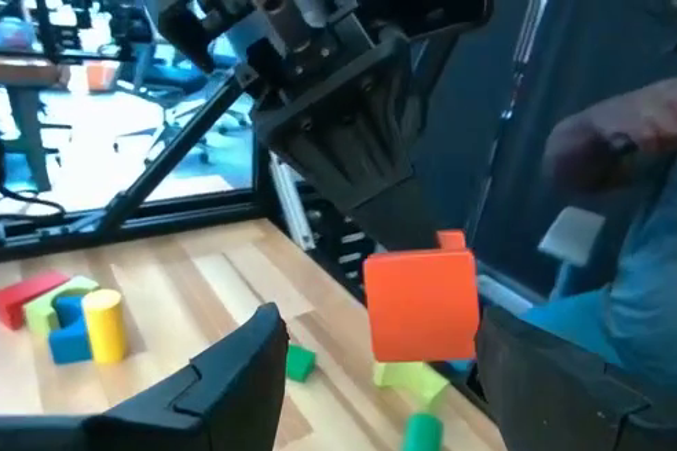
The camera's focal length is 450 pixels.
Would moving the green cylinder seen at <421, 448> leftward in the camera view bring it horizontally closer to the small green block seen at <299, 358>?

yes

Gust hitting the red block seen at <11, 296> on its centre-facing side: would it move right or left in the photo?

left

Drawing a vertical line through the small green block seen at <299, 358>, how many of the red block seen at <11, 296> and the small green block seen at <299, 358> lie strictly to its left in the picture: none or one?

one

